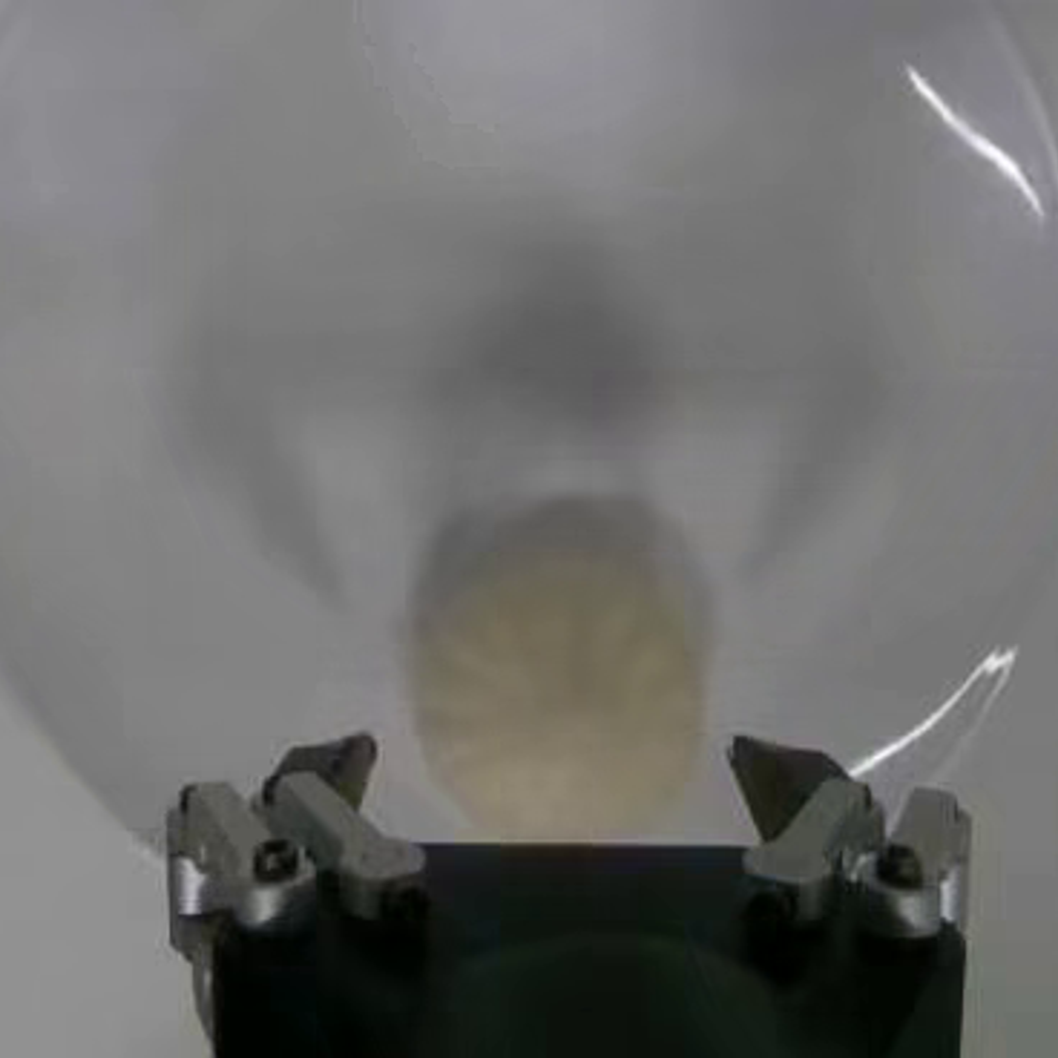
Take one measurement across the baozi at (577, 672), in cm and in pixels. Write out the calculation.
Physical size ≈ 8.5 cm
Endpoints: (412, 672), (700, 672)
Size in the image = 700 - 412 = 288 px
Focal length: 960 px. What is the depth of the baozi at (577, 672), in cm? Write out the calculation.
Depth = focal length · physical size / size in the image = 960 · 8.5 / 288 = 28.3 cm
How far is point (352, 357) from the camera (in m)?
0.260
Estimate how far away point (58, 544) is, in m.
0.245
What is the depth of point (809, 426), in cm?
28.8
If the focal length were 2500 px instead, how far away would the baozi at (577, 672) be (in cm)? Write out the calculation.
Depth = focal length · physical size / size in the image = 2500 · 8.5 / 288 = 73.8 cm
